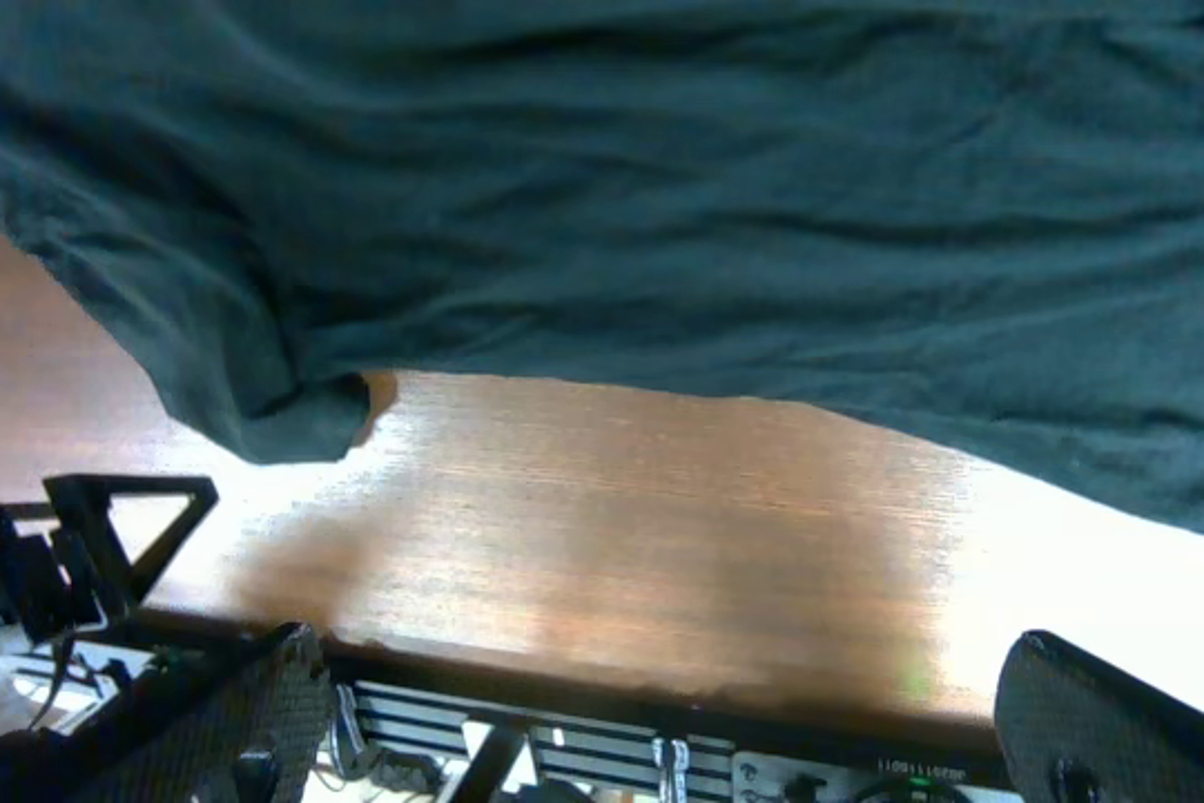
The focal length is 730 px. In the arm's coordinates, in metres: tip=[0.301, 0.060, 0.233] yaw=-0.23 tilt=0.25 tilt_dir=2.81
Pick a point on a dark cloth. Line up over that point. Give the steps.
Dark cloth: at (988, 224)
Spot straight below the gripper: (802, 264)
Offset right in the picture ≈ 0.072 m
Offset up in the picture ≈ 0.021 m
Picture right, in the arm's axes = (cos(yaw), sin(yaw)) = (cos(-0.23), sin(-0.23)) = (0.974, -0.228)
Picture up, in the arm's axes = (-sin(yaw), cos(yaw)) = (0.228, 0.974)
Move = offset right × picture right + offset up × picture up = 0.072 × (0.974, -0.228) + 0.021 × (0.228, 0.974) = (0.075, 0.004) m
Target = tip + move = (0.301, 0.060) + (0.075, 0.004) = (0.376, 0.064) m
Length of the move = √(0.075² + 0.004²) = 0.075 m
Lined up to begin with (within 0.02 m)? 0.075 ≥ 0.02, so no
